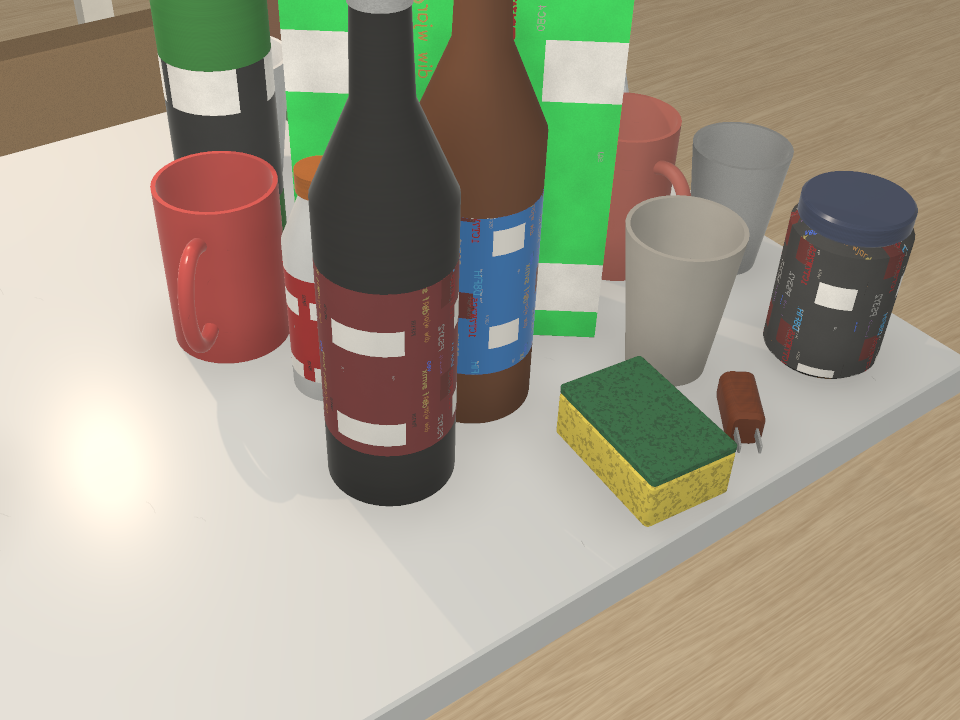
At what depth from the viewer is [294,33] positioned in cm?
65.5

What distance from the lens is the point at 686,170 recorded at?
2.778 metres

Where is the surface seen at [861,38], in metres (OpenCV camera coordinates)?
(1.142, -0.962, 3.427)

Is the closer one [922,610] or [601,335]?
[601,335]

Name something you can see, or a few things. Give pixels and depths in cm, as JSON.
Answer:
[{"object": "plug", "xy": [741, 408], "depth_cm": 69.6}, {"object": "cup", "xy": [741, 183], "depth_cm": 79.1}]

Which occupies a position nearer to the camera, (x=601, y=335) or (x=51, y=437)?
(x=51, y=437)

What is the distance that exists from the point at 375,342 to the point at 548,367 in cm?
20.4

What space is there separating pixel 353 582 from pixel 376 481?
0.199ft

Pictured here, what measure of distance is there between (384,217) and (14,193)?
49.7cm

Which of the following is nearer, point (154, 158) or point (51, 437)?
point (51, 437)

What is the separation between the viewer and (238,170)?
747 mm

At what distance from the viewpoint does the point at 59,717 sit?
0.546 meters

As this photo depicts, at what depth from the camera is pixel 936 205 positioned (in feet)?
8.811

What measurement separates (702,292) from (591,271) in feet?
0.287

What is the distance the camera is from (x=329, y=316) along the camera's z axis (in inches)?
23.16

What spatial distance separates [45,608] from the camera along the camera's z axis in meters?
0.595

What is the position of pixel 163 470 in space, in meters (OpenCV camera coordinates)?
(-0.187, 0.065, 0.676)

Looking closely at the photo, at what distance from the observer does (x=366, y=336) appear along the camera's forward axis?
0.582 meters
